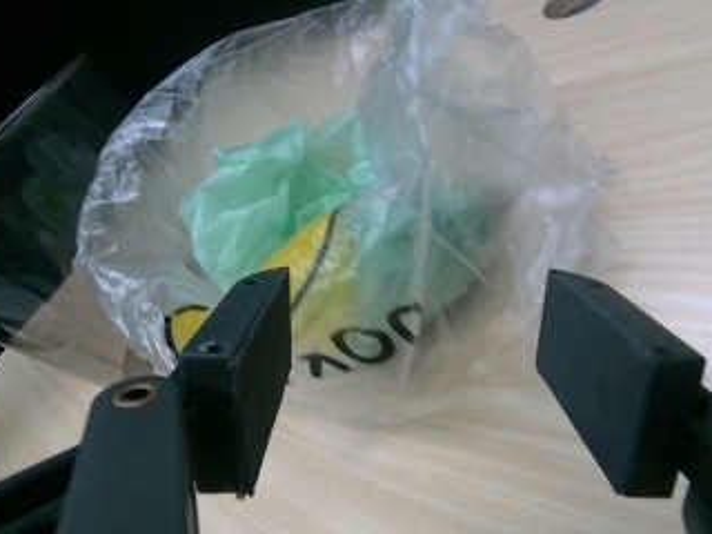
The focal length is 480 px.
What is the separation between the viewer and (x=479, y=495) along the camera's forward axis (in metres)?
0.16

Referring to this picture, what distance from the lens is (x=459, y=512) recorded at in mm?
164

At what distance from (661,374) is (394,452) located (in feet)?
0.46

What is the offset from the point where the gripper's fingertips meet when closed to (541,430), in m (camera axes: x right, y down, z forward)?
(0.052, 0.048, 0.052)

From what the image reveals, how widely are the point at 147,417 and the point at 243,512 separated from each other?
184mm

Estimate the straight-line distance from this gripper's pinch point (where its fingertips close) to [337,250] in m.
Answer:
0.04

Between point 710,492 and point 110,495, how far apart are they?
72 mm

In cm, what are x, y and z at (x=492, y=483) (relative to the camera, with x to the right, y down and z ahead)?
(4.7, 7.4, 16.3)

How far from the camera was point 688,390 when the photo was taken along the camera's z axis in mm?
68

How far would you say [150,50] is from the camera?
117.2cm

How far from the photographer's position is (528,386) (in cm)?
17.7

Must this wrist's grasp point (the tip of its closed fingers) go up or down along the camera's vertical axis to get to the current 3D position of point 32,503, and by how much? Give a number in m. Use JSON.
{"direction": "down", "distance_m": 0.022}

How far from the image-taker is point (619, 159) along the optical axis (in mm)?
214

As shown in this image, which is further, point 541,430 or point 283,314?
point 541,430

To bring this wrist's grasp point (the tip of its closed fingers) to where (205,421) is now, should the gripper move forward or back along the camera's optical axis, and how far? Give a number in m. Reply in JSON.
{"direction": "back", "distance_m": 0.039}

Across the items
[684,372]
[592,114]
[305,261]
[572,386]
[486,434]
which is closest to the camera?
[684,372]

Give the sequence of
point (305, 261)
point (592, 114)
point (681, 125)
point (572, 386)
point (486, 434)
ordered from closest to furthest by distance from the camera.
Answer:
1. point (572, 386)
2. point (305, 261)
3. point (486, 434)
4. point (681, 125)
5. point (592, 114)

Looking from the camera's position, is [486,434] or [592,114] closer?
[486,434]

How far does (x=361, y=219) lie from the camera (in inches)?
5.58

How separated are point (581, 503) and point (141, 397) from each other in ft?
0.45

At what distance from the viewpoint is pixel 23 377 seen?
486 millimetres

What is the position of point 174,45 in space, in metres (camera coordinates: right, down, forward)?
(-0.448, -0.548, 1.201)

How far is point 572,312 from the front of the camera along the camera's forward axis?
0.09 meters

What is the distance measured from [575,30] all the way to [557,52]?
0.77 inches

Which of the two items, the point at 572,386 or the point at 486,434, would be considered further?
the point at 486,434

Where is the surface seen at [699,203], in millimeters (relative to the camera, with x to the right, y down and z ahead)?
(131, -24, 179)
